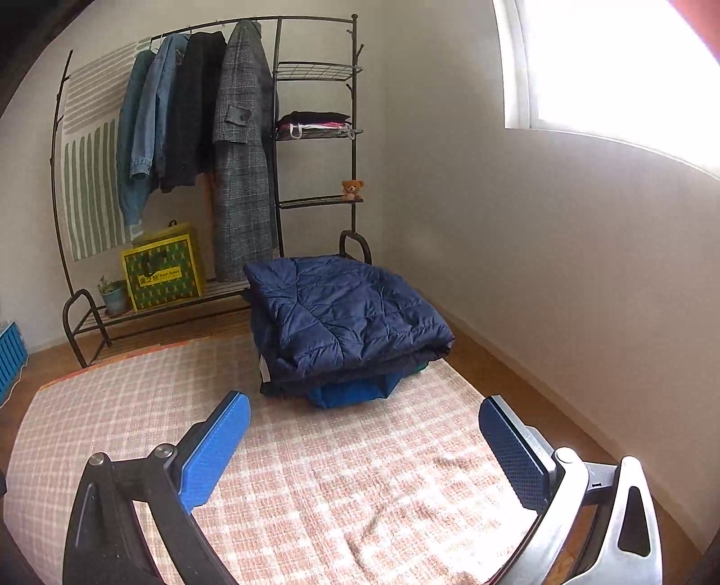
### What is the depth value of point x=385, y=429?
444 mm

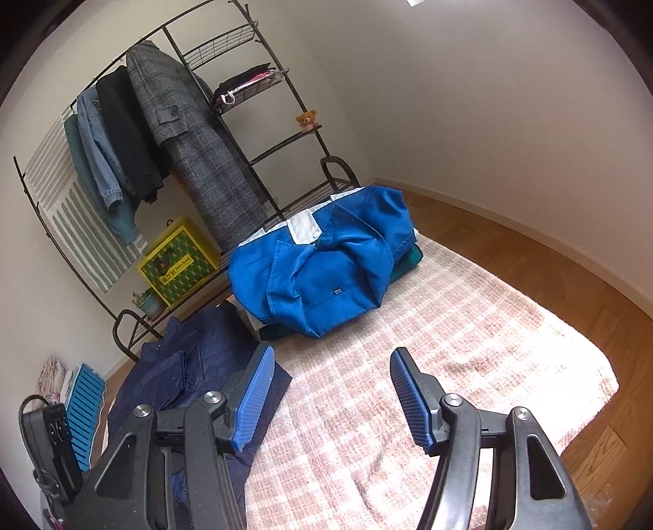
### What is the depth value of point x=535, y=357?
223 mm

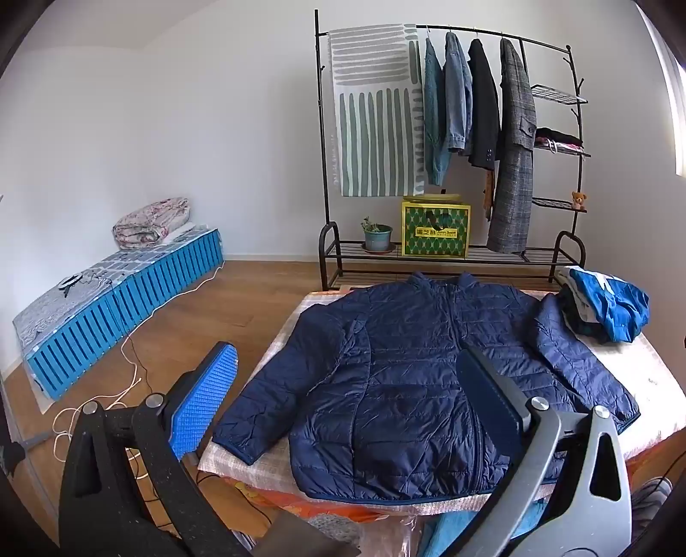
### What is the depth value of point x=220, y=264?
2108 mm

